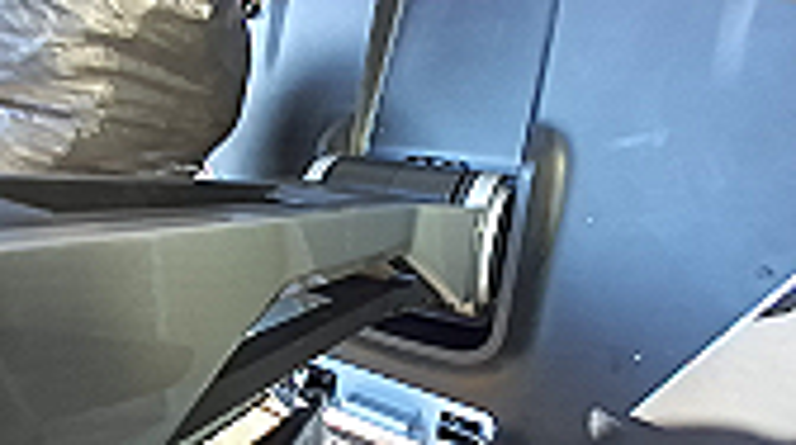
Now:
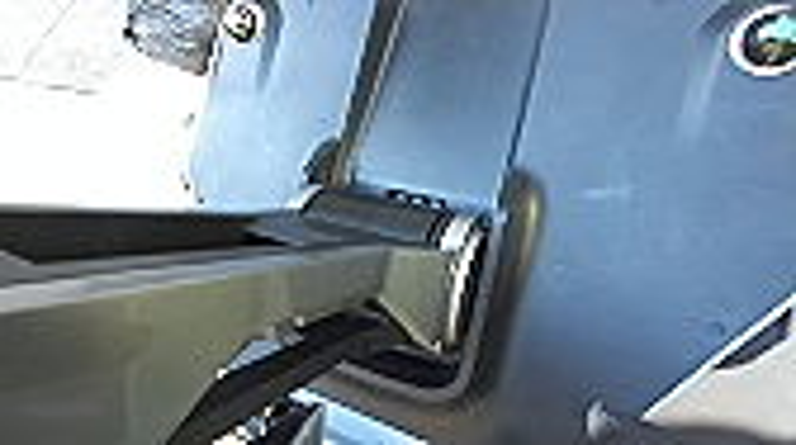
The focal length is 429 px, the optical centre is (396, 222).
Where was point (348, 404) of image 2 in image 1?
[376, 371]
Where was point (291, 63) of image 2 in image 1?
[301, 35]
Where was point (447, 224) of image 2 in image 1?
[471, 183]
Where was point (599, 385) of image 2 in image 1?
[638, 339]
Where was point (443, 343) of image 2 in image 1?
[475, 302]
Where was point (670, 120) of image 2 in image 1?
[704, 59]
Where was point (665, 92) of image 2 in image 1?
[697, 29]
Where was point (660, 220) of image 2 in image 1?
[697, 164]
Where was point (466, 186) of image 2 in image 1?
[489, 147]
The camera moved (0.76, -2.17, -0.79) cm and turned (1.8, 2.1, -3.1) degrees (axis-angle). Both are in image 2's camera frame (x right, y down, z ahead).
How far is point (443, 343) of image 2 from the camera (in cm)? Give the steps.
Same point in image 1: (475, 302)
Lens distortion: small
With the camera's turn undone = (475, 302) rotated by (-1.8, -2.1, 3.1) degrees = (455, 319)
Disparity in y = 319 - 343 = -24 px
Pixels from centre = 319 - 222 = 97 px
Depth = (focal length · move down - pixels from centre · move ahead) / disparity = (429 · (-2.17) - 97 · (-0.79)) / (-24) = (-930.93 - (-76.63)) / (-24) = -854.3 / (-24) = 35.6 cm
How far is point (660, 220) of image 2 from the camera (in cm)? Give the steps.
Same point in image 1: (697, 164)
Lens distortion: small
With the camera's turn undone = (697, 164) rotated by (-1.8, -2.1, 3.1) degrees = (675, 194)
Disparity in y = 194 - 220 = -26 px
Pixels from centre = 194 - 222 = -28 px
Depth = (focal length · move down - pixels from centre · move ahead) / disparity = (429 · (-2.17) - (-28) · (-0.79)) / (-26) = (-930.93 - 22.12) / (-26) = -953.05 / (-26) = 36.7 cm
